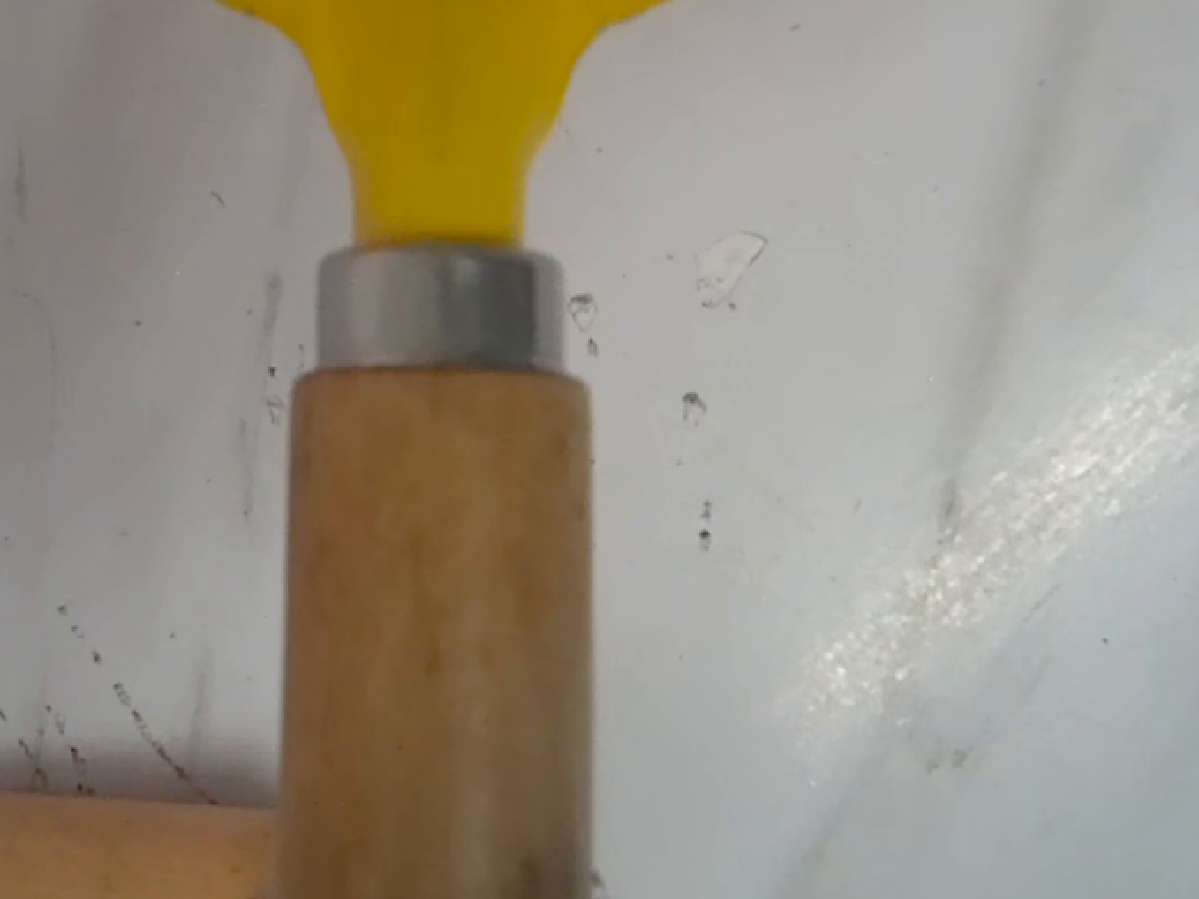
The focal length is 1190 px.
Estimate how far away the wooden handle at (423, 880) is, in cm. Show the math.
Physical span ≈ 2.1 cm
Edge pixels: (269, 879), (592, 882)
Span in the image = √((592 − 269)² + (882 − 879)²) = 323 px
Distance = focal length × physical span ÷ span in the image = 1190 × 2.1 ÷ 323 = 7.7 cm
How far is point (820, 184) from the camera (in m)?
0.185
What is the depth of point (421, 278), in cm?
8.2
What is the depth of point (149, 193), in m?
0.213
